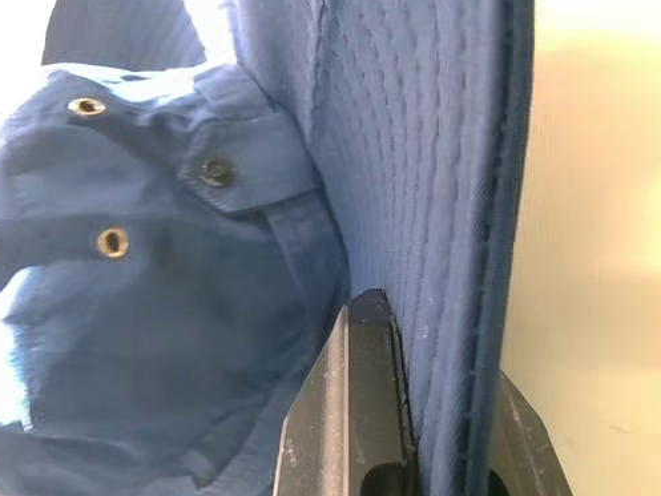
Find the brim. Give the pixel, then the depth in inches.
[448, 343], 2.3 in

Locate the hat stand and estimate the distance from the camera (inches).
This photo doesn't show any hat stand.

